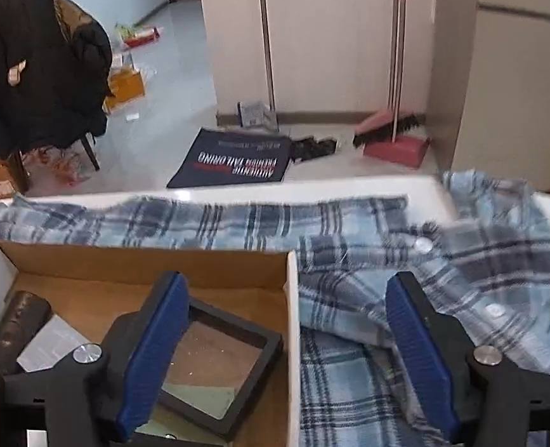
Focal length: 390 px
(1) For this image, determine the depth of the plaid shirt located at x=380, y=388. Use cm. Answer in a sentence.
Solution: The plaid shirt located at x=380, y=388 has a depth from the camera of 21.2 centimetres.
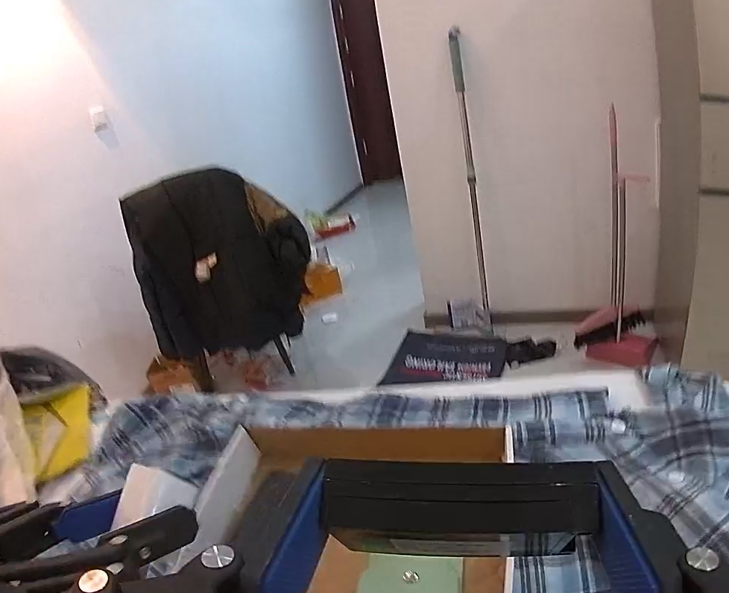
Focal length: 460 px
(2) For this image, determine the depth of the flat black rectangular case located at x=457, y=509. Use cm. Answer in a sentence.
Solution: The flat black rectangular case located at x=457, y=509 has a depth from the camera of 9.6 centimetres.
